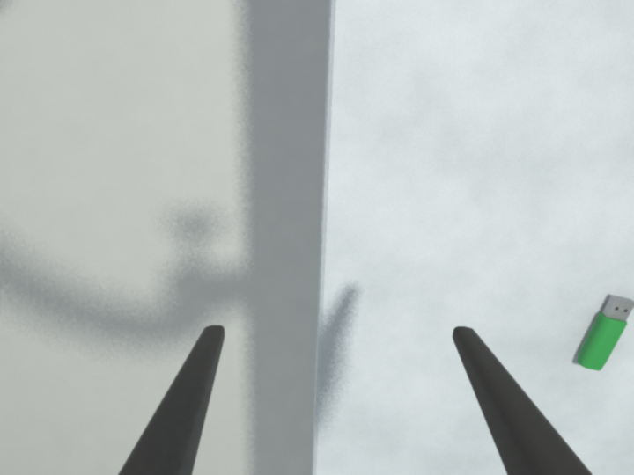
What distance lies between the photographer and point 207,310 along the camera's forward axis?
102.6 centimetres

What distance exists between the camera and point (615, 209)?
0.269m

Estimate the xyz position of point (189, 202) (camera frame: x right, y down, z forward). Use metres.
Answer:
(-0.231, -0.063, 0.942)

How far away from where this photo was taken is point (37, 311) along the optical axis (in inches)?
40.18

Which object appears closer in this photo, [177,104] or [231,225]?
[177,104]

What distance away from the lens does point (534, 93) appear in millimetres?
246

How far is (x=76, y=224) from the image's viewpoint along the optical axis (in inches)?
37.56

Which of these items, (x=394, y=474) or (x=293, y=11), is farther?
(x=293, y=11)

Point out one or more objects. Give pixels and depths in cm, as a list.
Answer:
- plug (605, 333): 28.5 cm

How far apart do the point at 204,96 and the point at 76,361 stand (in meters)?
0.609

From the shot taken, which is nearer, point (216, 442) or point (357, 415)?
point (357, 415)

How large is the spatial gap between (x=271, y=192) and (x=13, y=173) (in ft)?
1.492

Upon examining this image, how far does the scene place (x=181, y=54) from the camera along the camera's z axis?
84.7 centimetres

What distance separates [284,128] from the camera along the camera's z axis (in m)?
0.895

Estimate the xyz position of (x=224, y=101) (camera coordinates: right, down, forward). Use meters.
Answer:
(-0.155, -0.229, 0.876)

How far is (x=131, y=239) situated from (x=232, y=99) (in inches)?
12.79

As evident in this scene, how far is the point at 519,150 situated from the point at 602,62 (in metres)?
0.053

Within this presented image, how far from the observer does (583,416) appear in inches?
12.55
